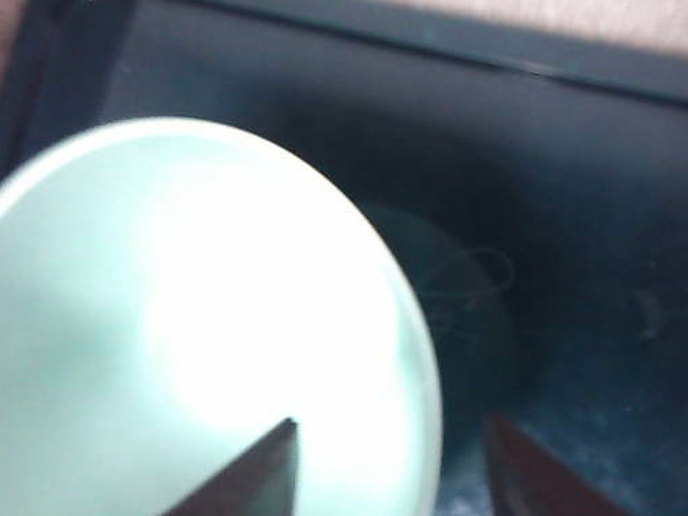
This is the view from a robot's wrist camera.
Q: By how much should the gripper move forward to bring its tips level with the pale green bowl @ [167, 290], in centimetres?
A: 5.3 centimetres
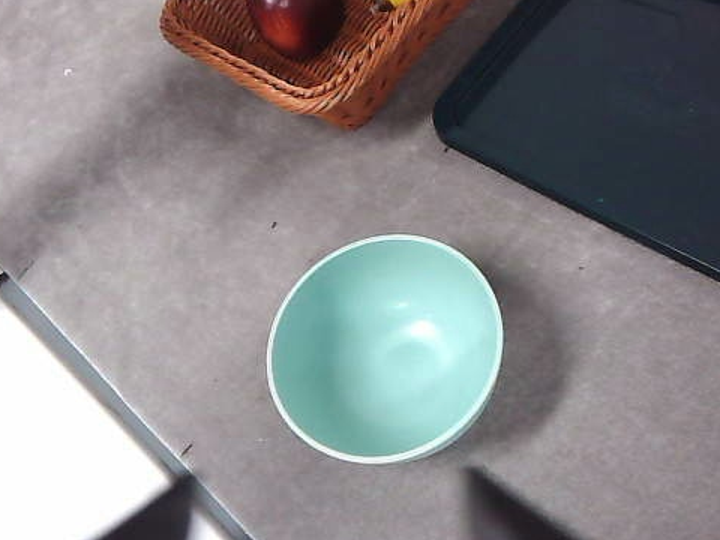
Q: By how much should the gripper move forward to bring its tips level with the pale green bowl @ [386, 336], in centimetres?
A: 25.2 centimetres
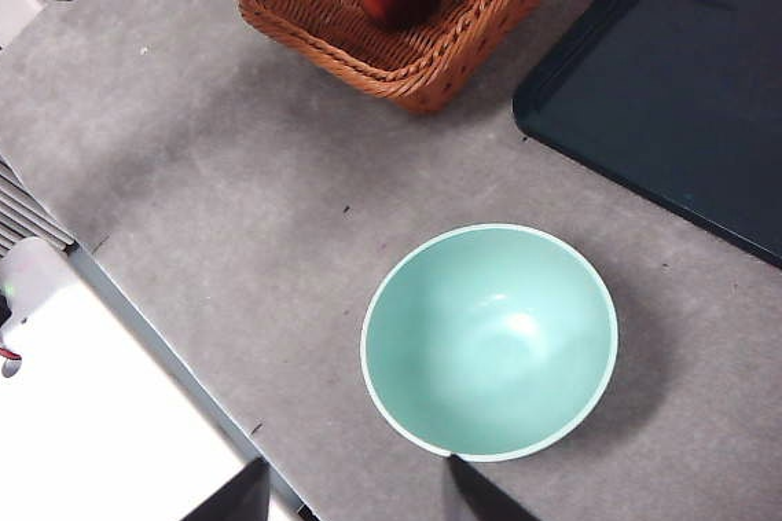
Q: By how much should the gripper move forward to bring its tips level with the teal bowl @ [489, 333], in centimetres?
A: 22.0 centimetres
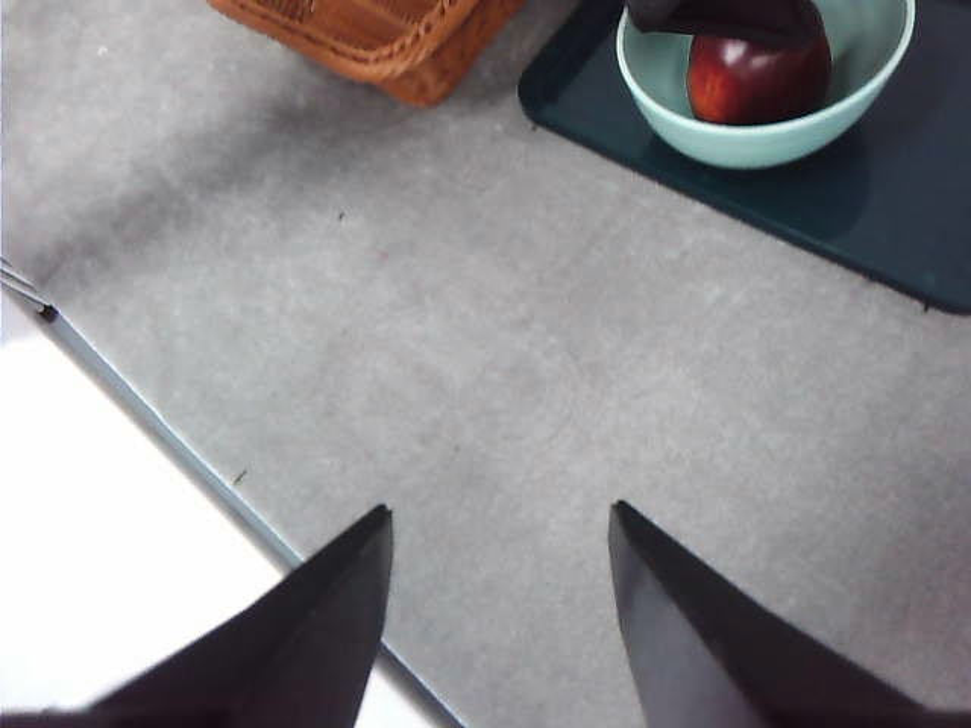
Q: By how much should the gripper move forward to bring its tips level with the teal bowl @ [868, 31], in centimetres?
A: 23.2 centimetres
